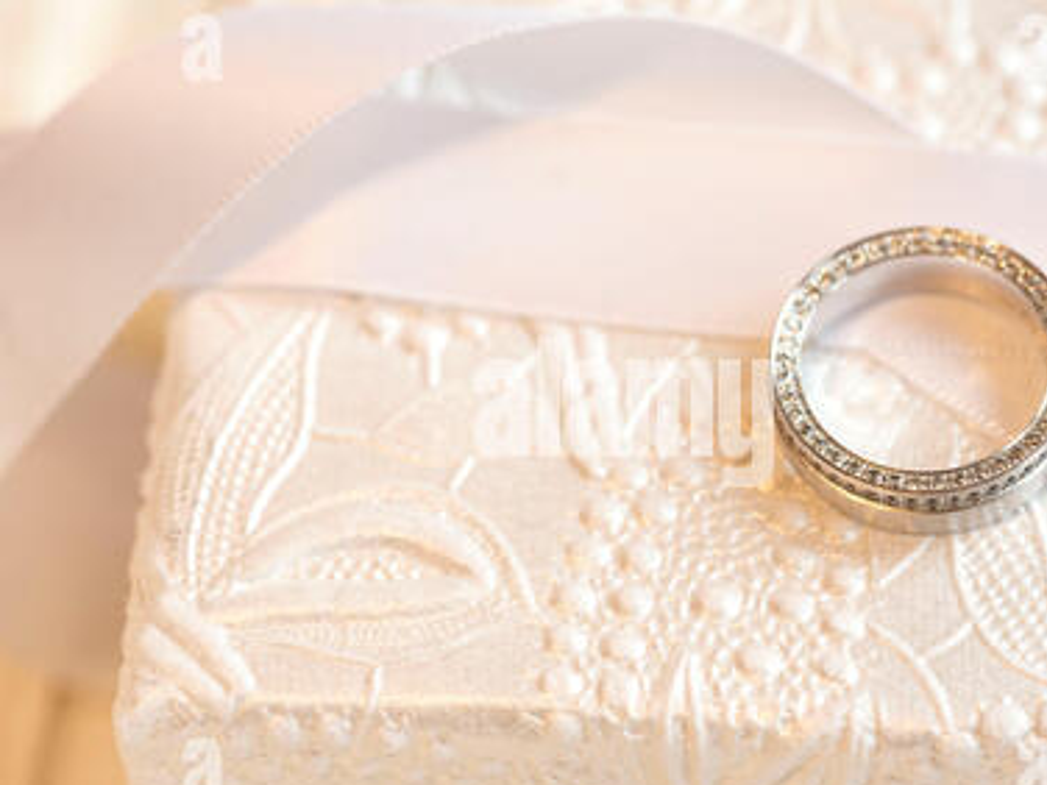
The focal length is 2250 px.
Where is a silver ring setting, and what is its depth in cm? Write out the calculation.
Position in the image: (925, 488)
Opposite edges: (898, 530), (962, 229)
Size in the image = √((962 − 898)² + (530 − 229)²) = 308 px
Real size ≈ 2.0 cm
Distance from the camera = focal length × real size / size in the image = 2250 × 2.0 / 308 = 14.6 cm
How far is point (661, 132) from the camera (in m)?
0.163
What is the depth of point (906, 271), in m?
0.153
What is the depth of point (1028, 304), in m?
0.150
